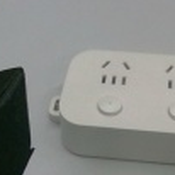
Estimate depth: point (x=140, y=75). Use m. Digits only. 0.241
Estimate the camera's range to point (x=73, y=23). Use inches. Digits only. 13.3
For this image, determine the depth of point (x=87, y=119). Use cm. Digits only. 21.7
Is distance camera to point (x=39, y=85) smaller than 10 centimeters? No.
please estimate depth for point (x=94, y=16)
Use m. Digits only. 0.343
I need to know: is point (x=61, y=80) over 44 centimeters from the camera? No.
